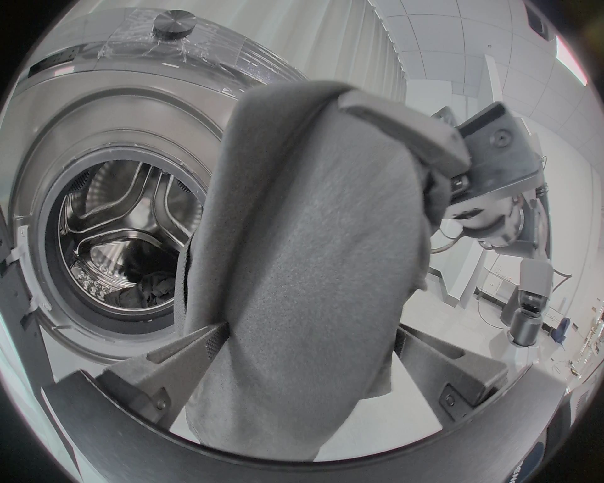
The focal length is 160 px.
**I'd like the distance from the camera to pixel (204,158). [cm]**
19.3 cm

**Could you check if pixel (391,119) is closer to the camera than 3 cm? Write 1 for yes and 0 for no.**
0

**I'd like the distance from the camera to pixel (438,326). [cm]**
87.6 cm

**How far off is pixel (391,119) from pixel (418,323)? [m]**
1.286 m

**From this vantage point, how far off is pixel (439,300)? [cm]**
126.6 cm

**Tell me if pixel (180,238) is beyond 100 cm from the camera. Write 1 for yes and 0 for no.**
0

